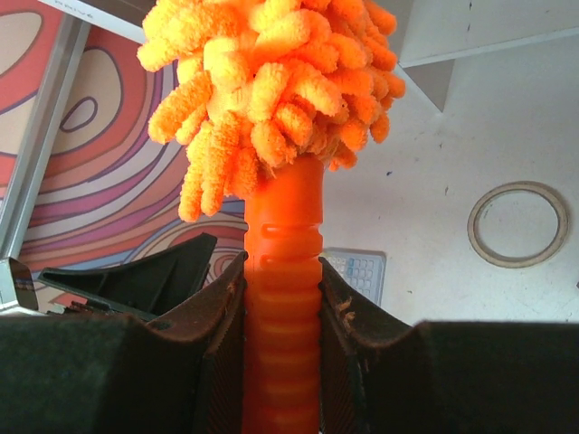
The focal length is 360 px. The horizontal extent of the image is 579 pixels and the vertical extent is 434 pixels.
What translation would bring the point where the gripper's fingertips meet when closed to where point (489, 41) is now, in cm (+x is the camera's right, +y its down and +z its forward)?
(18.4, -18.0, 17.2)

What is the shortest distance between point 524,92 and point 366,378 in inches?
18.54

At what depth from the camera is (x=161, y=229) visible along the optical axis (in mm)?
616

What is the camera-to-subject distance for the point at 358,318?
0.083 m

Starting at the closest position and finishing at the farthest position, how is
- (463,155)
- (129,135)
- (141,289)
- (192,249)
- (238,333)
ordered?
(238,333) → (141,289) → (192,249) → (463,155) → (129,135)

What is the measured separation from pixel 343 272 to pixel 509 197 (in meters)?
0.226

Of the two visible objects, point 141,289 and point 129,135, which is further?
point 129,135

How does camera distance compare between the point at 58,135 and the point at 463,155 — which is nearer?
the point at 463,155

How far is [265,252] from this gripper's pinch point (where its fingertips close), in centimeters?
4.6

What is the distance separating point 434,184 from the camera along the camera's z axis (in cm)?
45.8

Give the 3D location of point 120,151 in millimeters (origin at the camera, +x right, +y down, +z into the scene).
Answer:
(-259, -107, 550)

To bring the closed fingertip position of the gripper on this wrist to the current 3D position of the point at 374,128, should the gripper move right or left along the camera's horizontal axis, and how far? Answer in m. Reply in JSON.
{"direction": "right", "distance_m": 0.029}

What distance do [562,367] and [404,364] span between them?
0.61 inches

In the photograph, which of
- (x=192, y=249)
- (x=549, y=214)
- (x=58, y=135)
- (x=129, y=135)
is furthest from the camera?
(x=129, y=135)

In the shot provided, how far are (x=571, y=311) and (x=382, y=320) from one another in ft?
1.180

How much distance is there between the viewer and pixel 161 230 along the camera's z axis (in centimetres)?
61.6

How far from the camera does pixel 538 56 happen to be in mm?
406

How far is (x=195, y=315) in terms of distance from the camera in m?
0.083

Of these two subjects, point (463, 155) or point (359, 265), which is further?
point (359, 265)

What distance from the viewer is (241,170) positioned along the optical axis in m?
0.096

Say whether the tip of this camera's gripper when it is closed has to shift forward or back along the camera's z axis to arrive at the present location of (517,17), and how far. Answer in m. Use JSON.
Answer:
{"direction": "forward", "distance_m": 0.159}

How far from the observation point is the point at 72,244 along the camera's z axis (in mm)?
527

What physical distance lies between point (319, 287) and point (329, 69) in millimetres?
62

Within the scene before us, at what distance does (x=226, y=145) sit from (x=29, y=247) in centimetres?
52.6

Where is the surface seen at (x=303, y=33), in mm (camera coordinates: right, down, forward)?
(4, -44, 84)

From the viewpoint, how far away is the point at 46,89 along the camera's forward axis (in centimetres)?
45.7

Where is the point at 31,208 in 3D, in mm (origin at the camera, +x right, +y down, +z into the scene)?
(-339, -16, 468)
